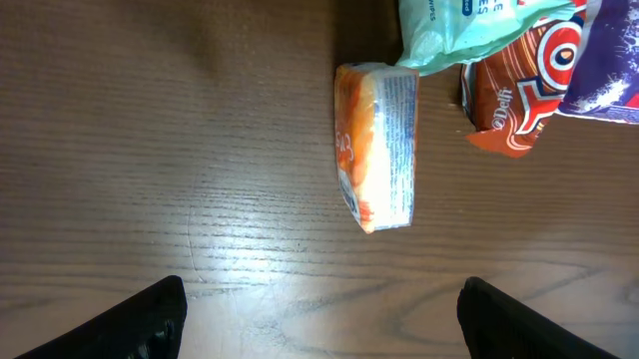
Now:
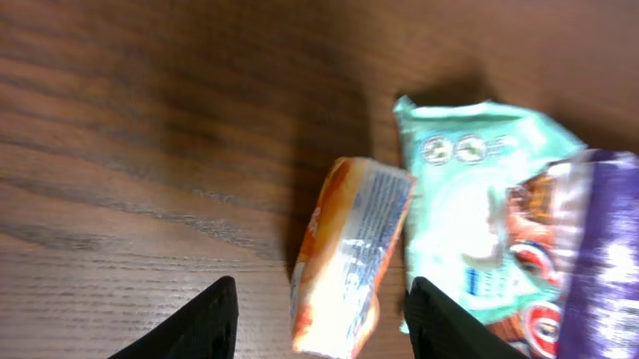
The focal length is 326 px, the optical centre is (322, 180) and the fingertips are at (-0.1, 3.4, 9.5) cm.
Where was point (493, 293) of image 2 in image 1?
[491, 5]
